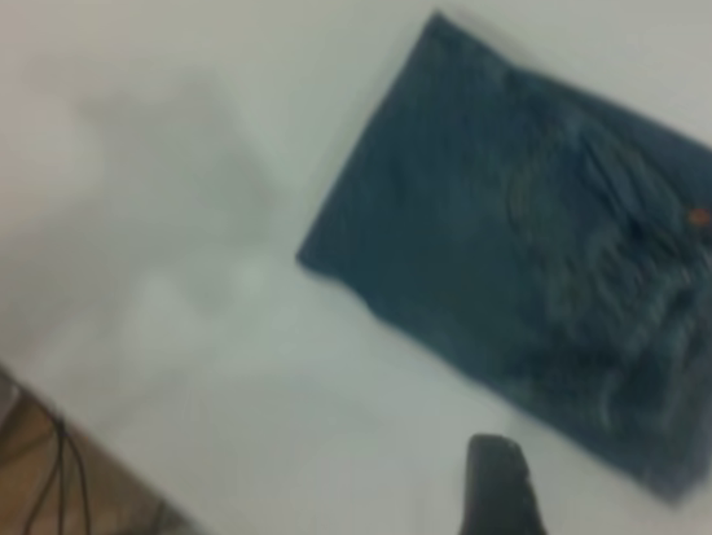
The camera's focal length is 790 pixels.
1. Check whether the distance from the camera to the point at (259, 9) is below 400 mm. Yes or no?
No.
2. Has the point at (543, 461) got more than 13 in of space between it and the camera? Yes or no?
Yes.
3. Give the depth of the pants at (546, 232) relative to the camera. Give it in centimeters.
48.1 cm.
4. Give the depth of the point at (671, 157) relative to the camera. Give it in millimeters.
481 mm.
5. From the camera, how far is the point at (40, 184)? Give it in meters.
0.572 m.
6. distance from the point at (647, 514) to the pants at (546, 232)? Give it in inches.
6.9 in.
